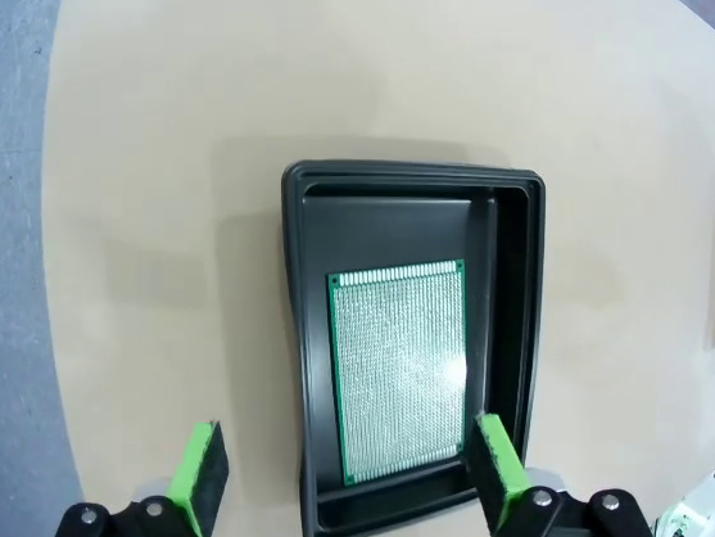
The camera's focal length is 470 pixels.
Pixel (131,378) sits 19.4 cm from the camera.
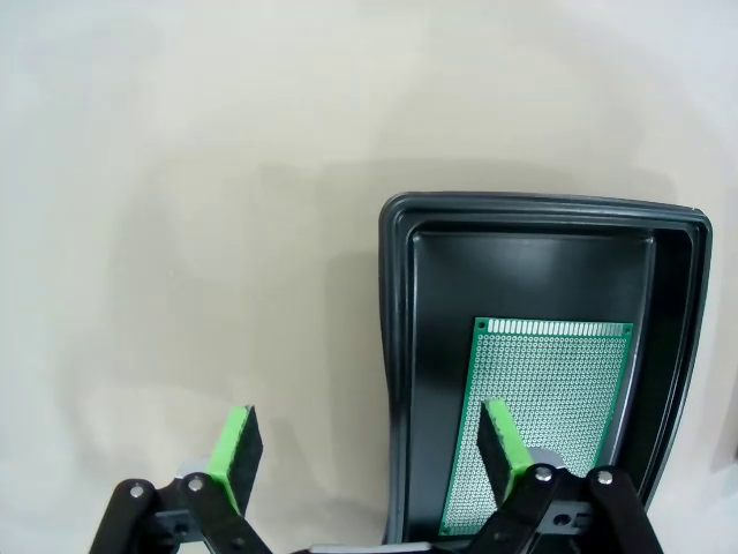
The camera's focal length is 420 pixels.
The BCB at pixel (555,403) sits 17.7 cm from the camera.
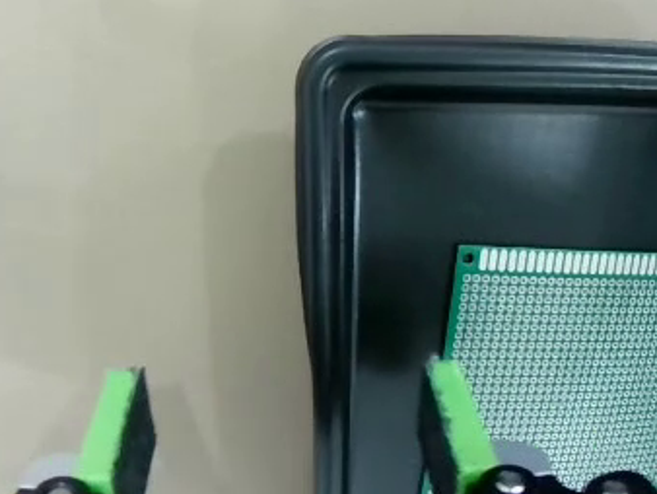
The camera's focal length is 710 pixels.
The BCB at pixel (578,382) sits 18.5 cm from the camera.
